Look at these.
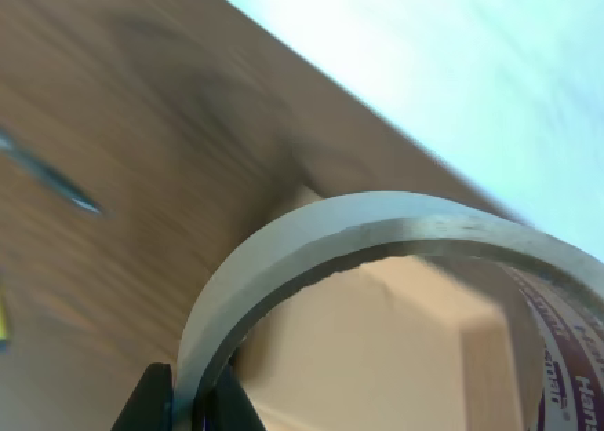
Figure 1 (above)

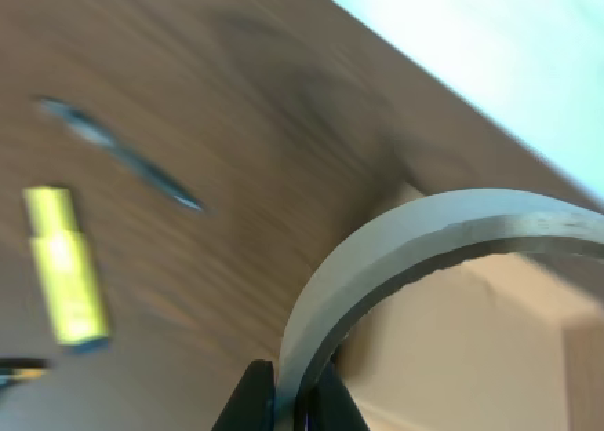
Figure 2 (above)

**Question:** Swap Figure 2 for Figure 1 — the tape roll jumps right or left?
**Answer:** left

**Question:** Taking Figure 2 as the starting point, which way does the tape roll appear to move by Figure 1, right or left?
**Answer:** left

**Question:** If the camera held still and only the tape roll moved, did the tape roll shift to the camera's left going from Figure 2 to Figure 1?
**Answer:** yes

